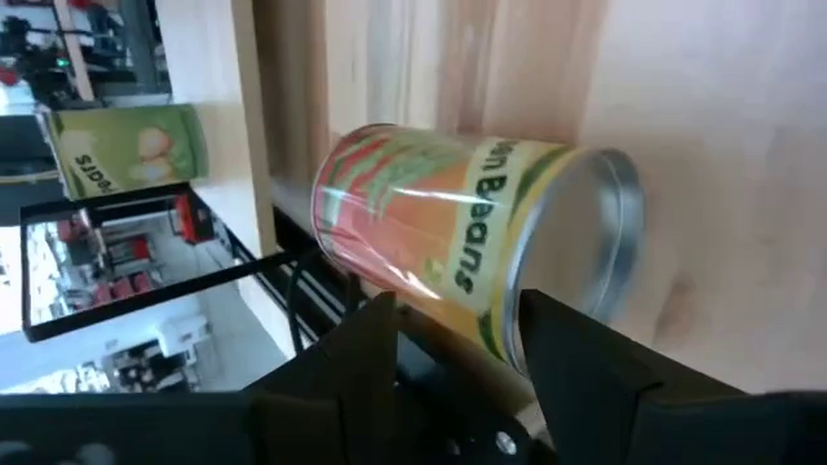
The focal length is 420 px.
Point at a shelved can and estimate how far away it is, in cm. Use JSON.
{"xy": [463, 218], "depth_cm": 10.9}
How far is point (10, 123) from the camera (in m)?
1.931
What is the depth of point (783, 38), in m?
0.102
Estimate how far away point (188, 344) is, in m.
4.335
